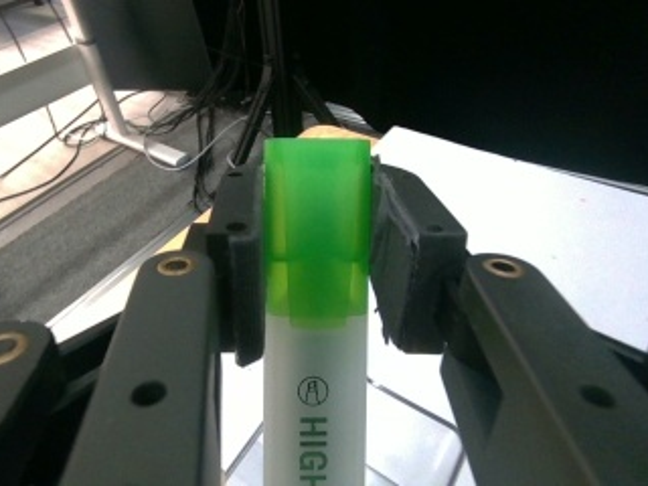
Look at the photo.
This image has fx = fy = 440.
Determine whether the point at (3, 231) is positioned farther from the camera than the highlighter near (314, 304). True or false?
True.
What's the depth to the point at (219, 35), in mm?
The point at (219, 35) is at a depth of 1561 millimeters.
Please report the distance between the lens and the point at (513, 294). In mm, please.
Measured from the camera, the point at (513, 294) is 72 millimeters away.
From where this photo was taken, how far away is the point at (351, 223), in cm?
Measured from the camera, the point at (351, 223) is 9.1 centimeters away.
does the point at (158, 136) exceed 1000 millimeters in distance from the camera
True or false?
True.
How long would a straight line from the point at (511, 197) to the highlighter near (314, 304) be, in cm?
Measured point to point, the point at (511, 197) and the highlighter near (314, 304) are 34.5 centimeters apart.
